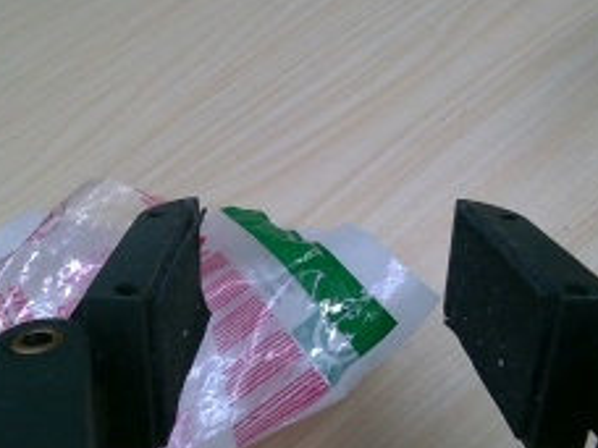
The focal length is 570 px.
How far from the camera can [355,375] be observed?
13.0 cm

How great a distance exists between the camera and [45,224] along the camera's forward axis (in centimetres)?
17.8

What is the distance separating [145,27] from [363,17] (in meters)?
0.134

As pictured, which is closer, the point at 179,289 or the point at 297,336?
the point at 179,289

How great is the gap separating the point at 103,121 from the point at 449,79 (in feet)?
0.560

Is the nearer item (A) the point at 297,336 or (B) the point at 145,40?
(A) the point at 297,336

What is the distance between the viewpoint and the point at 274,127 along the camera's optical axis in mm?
258

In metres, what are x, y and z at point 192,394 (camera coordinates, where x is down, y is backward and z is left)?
(0.042, -0.138, 0.026)

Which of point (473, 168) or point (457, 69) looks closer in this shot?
point (473, 168)

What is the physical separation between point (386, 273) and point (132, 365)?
0.080 m

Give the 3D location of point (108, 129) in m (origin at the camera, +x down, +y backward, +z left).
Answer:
(-0.047, -0.286, 0.096)

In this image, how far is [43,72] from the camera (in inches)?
13.30

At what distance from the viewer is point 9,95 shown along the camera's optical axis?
12.99 inches

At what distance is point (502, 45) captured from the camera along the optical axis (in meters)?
0.256

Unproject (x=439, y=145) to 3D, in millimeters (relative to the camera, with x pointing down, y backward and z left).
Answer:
(-31, -228, -55)

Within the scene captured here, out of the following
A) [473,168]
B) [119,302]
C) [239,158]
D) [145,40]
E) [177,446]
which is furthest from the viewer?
[145,40]

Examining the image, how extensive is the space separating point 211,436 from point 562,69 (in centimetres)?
20.3

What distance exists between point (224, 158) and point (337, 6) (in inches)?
4.55

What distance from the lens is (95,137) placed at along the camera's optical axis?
28.5 cm

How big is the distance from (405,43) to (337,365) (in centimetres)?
18.8

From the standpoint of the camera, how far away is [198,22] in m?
0.331

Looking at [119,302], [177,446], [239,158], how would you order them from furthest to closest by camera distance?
[239,158]
[177,446]
[119,302]

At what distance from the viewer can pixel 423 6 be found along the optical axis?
289 mm
